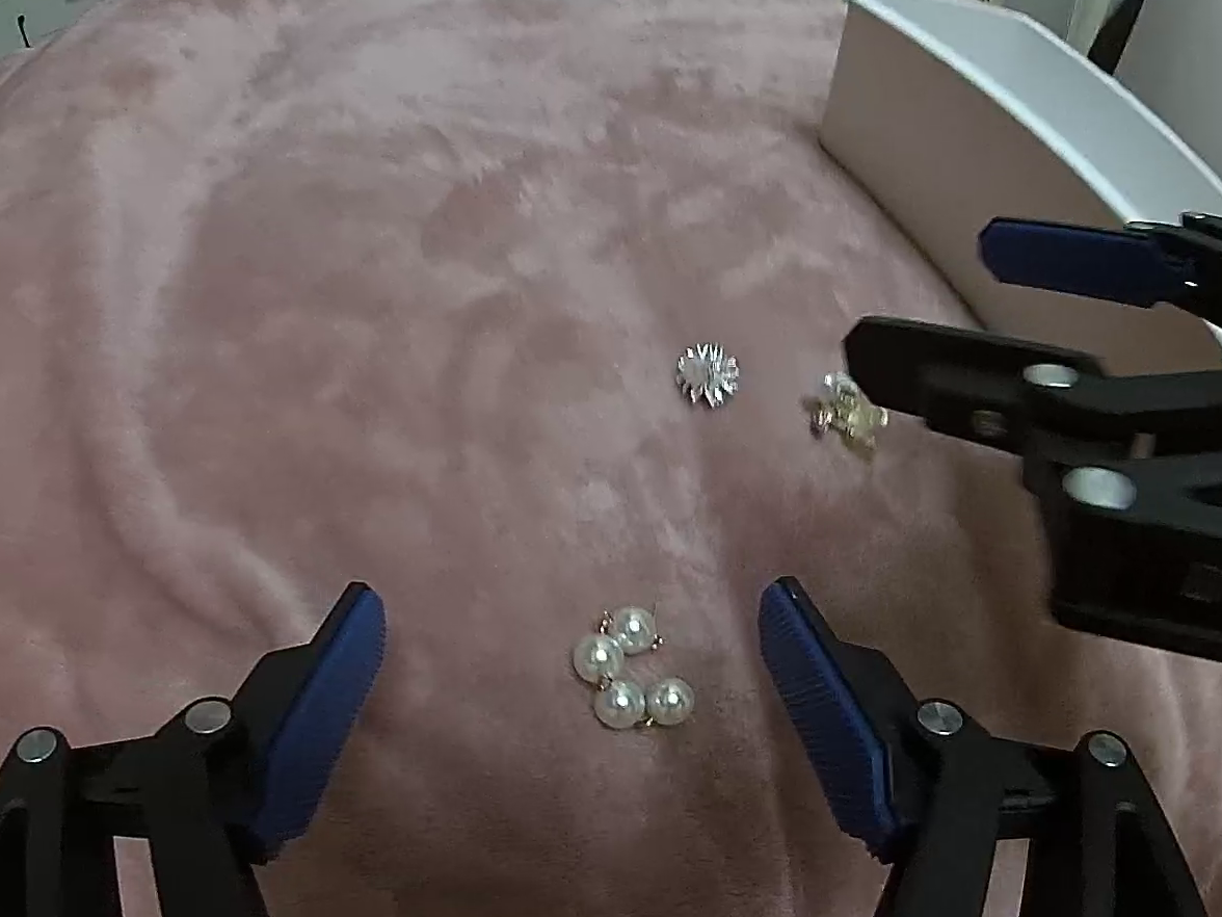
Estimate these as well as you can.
- Could a parallel gripper set to 1 centimetre close around the spiky silver brooch? Yes or no?
- no
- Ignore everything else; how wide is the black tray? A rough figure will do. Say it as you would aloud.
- can't see any black tray
